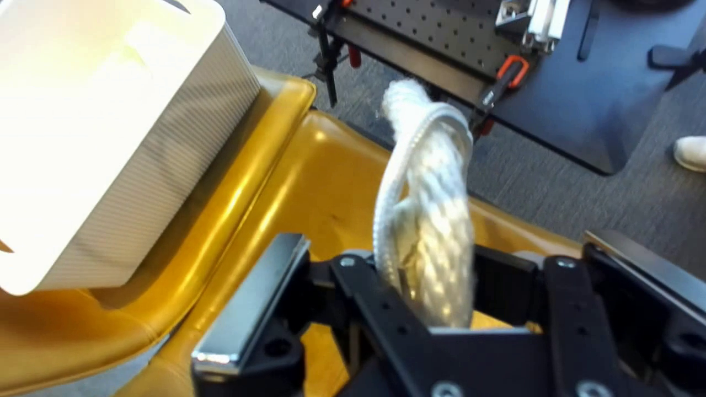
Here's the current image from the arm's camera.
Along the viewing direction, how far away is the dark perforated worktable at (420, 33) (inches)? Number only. 22.7
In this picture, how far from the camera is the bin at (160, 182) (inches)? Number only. 20.0
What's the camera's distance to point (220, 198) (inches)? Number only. 22.7
